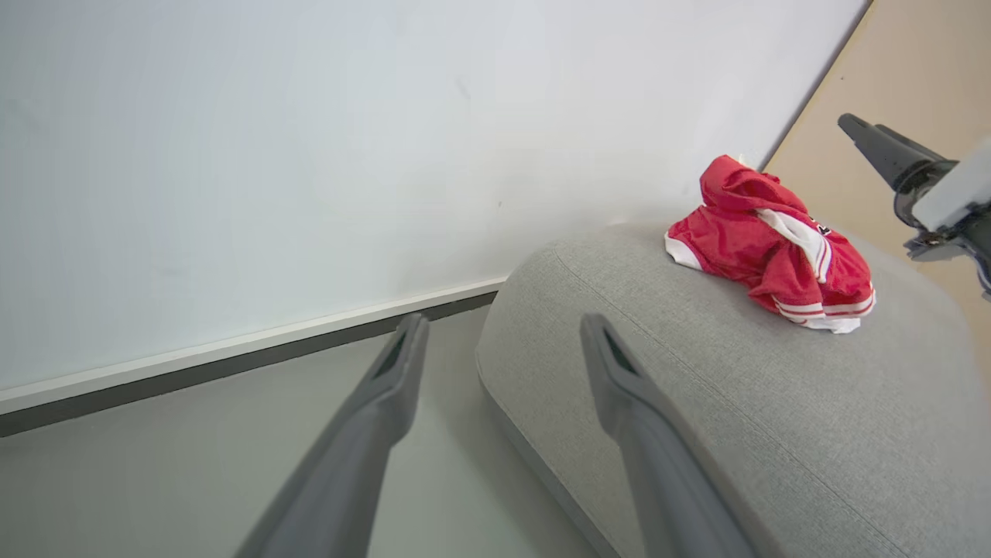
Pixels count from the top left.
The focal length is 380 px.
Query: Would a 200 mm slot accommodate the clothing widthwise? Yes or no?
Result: yes
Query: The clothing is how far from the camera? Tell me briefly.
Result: 401 mm from the camera.
